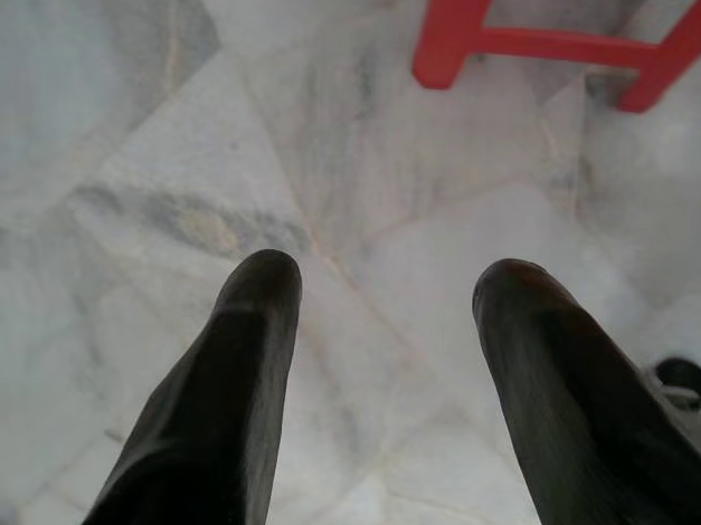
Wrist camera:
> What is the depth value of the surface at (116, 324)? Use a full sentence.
The distance from the camera to the surface at (116, 324) is 717 millimeters.
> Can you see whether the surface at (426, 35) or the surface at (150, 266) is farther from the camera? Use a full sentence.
Of the surface at (426, 35) and the surface at (150, 266), the one farther from the camera is the surface at (150, 266).
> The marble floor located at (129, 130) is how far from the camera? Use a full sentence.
The marble floor located at (129, 130) is at a depth of 730 millimeters.
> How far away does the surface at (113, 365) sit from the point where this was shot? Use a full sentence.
Along the camera's viewing axis, the surface at (113, 365) is 717 millimeters out.
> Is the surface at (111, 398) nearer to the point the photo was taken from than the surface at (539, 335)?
no
